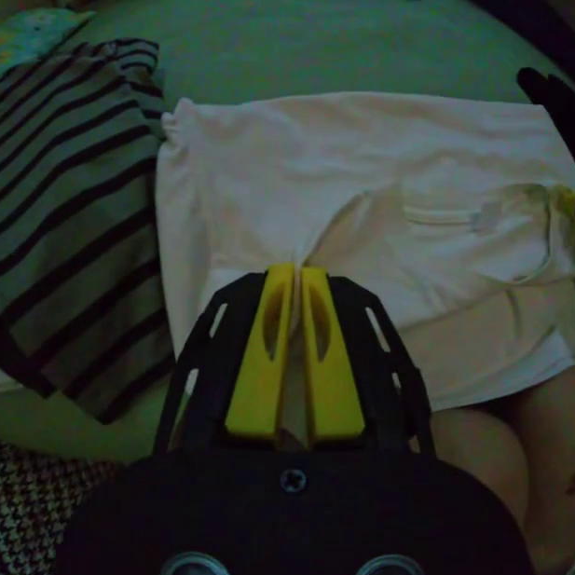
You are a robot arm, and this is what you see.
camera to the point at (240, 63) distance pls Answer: About 346 mm from the camera.
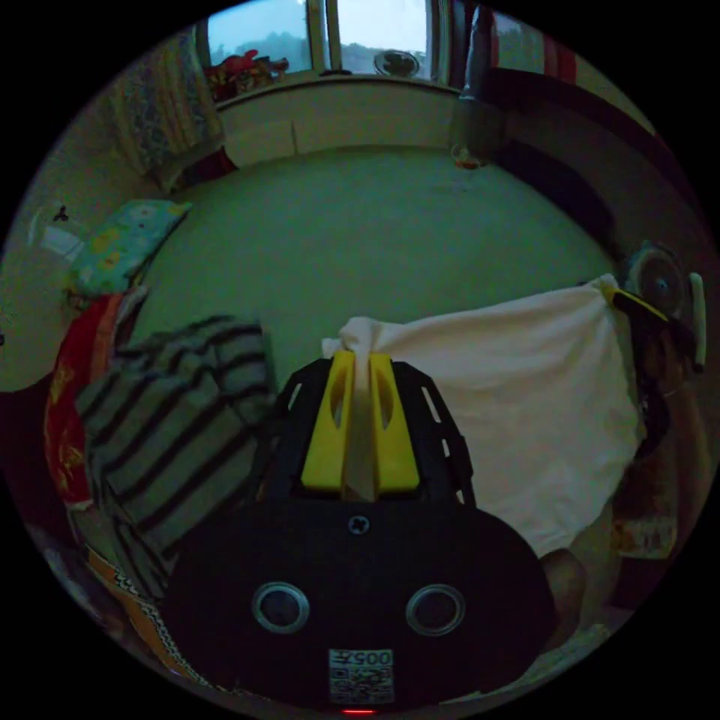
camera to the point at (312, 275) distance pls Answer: About 406 mm from the camera.
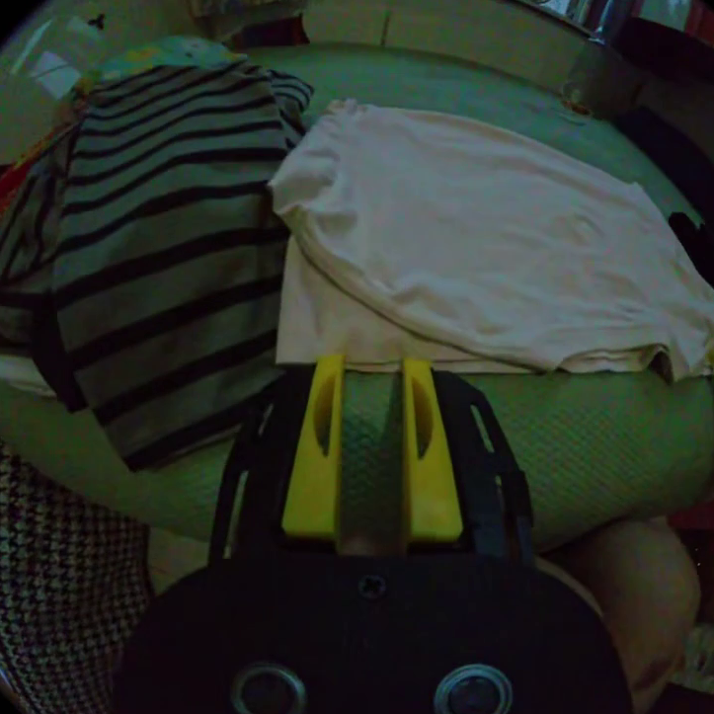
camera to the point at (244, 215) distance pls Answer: About 202 mm from the camera.
